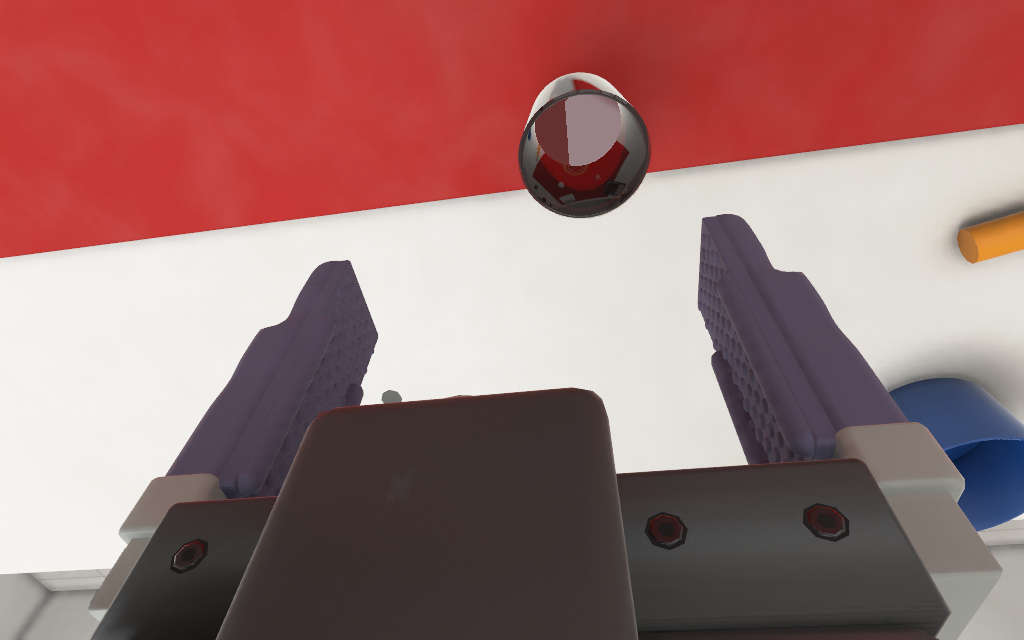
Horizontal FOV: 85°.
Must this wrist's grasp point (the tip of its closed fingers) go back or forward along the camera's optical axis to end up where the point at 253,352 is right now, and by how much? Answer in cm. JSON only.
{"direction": "back", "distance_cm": 3.3}

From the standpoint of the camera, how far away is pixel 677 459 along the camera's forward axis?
1.419ft

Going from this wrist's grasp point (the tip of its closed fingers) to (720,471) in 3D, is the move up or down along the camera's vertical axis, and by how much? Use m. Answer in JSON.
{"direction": "down", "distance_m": 0.030}

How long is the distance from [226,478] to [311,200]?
0.780 ft

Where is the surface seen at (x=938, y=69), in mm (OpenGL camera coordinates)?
(196, 115, -256)

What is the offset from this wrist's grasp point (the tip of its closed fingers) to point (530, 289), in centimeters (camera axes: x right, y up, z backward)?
(0.7, 0.8, -18.7)

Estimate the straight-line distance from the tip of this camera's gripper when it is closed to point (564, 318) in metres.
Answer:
0.201

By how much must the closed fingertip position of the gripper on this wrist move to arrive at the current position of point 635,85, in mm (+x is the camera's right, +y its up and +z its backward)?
(55, 100, -107)

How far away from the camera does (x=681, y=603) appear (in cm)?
5.9

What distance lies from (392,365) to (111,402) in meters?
0.222

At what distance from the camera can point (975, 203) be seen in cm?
30.1

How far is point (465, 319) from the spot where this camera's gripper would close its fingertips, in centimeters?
20.5

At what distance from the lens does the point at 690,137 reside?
27.9 cm

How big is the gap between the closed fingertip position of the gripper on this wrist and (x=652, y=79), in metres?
0.160

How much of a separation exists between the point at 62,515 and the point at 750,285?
24.88 inches

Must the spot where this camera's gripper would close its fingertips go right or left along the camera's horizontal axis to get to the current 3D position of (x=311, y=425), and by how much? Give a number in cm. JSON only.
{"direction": "left", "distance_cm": 2.5}

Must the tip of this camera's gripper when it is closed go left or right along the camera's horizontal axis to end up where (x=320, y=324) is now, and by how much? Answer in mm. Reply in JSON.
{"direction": "left", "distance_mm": 49}

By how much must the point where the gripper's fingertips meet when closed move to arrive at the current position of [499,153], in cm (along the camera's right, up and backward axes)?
(-1.0, 7.5, -12.9)

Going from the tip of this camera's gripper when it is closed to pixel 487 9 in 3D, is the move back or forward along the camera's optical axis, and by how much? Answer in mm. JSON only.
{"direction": "forward", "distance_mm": 91}

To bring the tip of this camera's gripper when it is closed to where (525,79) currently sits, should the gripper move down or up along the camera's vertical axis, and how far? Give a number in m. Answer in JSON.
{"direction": "up", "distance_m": 0.103}
